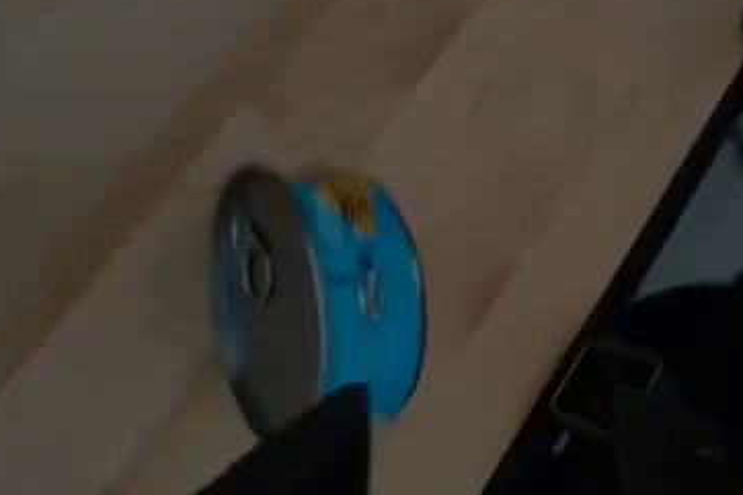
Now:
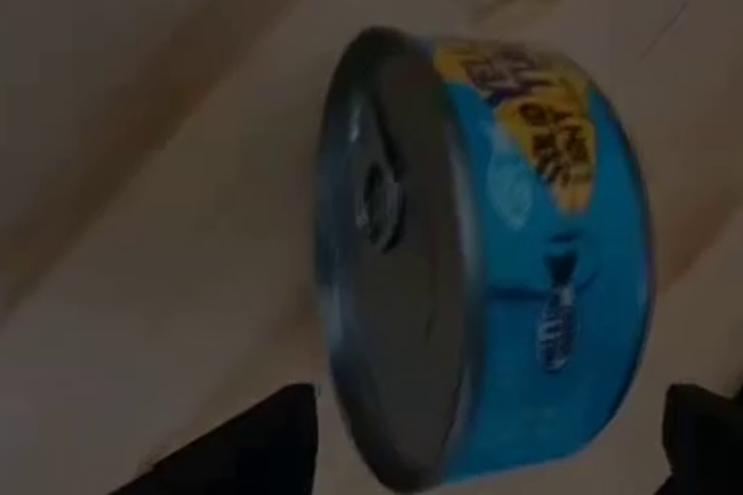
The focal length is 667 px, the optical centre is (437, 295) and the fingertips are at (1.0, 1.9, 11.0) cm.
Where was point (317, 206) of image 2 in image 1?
[213, 286]
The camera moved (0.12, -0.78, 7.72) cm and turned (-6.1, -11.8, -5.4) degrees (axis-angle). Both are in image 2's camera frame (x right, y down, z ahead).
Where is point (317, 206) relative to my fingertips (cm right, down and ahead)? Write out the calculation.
In image 1: (213, 286)
Lens distortion: small
Corrected for the turn = (213, 286) rotated by (6.1, 11.8, 5.4) degrees = (362, 202)
Parallax in x = 362 - 317 = 45 px
Pixels from centre = 362 - 437 = -75 px
Depth = (focal length · move right - pixels from centre · move ahead) / parallax = (667 · 0.12 - (-75) · 7.72) / 45 = (80.04 - (-579)) / 45 = 659.04 / 45 = 14.6 cm
Right of the camera = (x - centre x) · depth / focal length = (317 - 437) · 14.6 / 667 = -2.6 cm
Down from the camera = (y - centre y) · depth / focal length = (206 - 295) · 14.6 / 667 = -1.9 cm
Offset = (right, down, depth) - fingertips = (-2.6, -1.9, 14.6) - (1.0, 1.9, 11.0) = (-3.6, -3.8, 3.6) cm
Would the fingertips close on that exact spot? no
